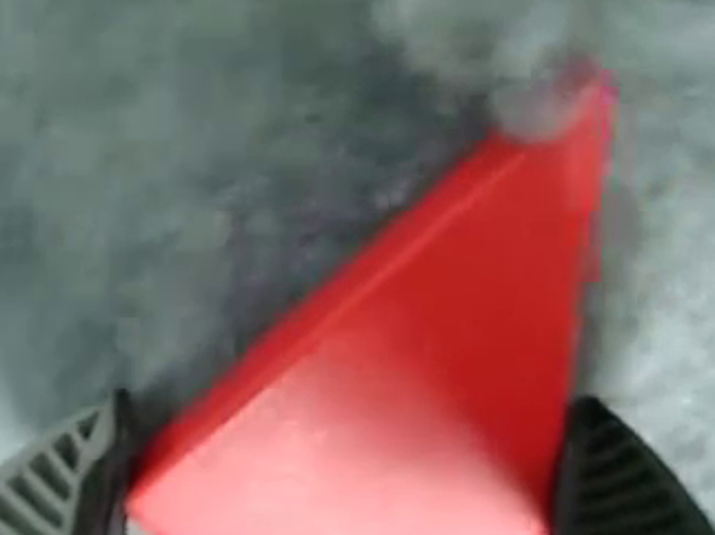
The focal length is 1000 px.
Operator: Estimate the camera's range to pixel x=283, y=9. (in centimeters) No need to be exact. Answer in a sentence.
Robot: It's 10 centimetres away.
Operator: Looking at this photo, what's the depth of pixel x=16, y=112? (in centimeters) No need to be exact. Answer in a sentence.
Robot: It's about 10 centimetres away.
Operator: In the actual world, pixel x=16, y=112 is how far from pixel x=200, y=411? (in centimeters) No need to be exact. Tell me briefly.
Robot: About 4 centimetres apart.
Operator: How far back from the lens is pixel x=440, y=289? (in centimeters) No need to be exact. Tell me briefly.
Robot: 11 centimetres.
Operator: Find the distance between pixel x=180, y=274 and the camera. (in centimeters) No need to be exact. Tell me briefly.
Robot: Close to 11 centimetres.
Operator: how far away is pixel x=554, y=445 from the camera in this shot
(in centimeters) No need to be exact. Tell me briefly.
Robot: 12 centimetres.
